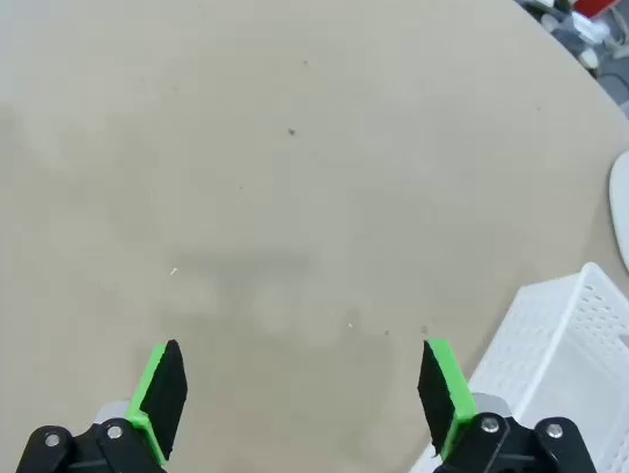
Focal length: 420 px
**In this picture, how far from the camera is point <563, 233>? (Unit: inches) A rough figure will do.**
12 in

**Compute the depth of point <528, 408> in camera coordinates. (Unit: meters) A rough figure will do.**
0.27 m

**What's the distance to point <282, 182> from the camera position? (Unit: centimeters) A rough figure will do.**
26 cm

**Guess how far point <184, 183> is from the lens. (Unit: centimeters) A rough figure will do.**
25 cm

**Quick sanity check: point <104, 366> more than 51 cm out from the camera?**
No

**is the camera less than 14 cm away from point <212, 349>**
No

